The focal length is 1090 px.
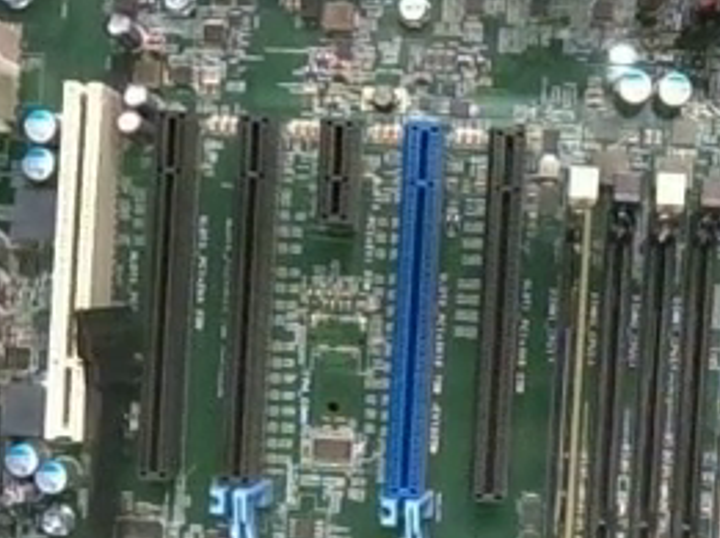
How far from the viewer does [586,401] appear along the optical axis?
0.861ft

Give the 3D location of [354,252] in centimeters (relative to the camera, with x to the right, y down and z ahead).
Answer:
(-0.1, -0.4, 27.6)

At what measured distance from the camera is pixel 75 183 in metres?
0.273

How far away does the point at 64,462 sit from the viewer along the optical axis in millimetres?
280

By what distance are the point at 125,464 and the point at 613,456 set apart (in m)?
0.123

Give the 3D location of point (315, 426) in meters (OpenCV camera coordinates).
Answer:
(-0.011, 0.040, 0.275)

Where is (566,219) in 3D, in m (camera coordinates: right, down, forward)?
(0.051, -0.012, 0.264)

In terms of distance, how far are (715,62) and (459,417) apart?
0.109m

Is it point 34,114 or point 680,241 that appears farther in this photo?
point 34,114

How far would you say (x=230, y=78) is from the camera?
28.3 centimetres

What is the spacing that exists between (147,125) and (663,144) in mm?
127

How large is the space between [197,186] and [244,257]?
0.024 m

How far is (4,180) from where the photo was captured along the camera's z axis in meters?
0.290

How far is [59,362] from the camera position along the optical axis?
270 mm

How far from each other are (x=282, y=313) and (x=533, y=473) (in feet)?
0.244

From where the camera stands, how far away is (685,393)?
25.8 cm

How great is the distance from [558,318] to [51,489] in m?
0.132

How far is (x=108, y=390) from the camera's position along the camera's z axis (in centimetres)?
27.0

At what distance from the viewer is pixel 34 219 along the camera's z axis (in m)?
0.284
